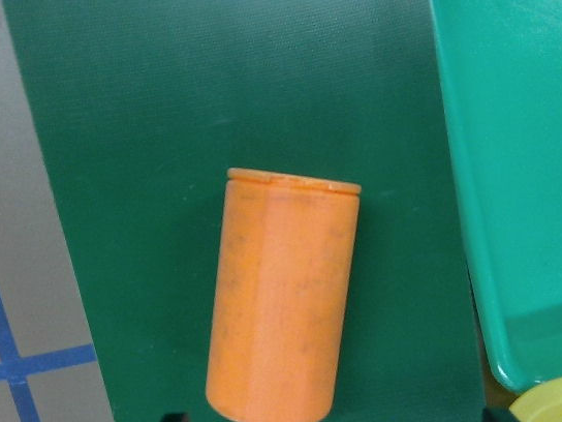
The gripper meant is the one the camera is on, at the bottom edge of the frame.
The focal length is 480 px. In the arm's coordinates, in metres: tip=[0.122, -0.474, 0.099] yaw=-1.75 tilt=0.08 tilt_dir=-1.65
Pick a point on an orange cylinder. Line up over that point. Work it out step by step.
Orange cylinder: at (289, 224)
Spot straight below the gripper: (331, 416)
Gap right in the picture ≈ -0.013 m
Gap up in the picture ≈ 0.067 m
Picture right, in the arm's axes = (cos(yaw), sin(yaw)) = (cos(-1.75), sin(-1.75)) = (-0.178, -0.984)
Picture up, in the arm's axes = (-sin(yaw), cos(yaw)) = (0.984, -0.178)
Move = gap right × picture right + gap up × picture up = -0.013 × (-0.178, -0.984) + 0.067 × (0.984, -0.178) = (0.068, 0.001) m
New position = tip + move = (0.122, -0.474) + (0.068, 0.001) = (0.190, -0.473) m
Length of the move = √(0.068² + 0.001²) = 0.068 m
Lined up already (within 0.02 m)? 0.068 ≥ 0.02, so no
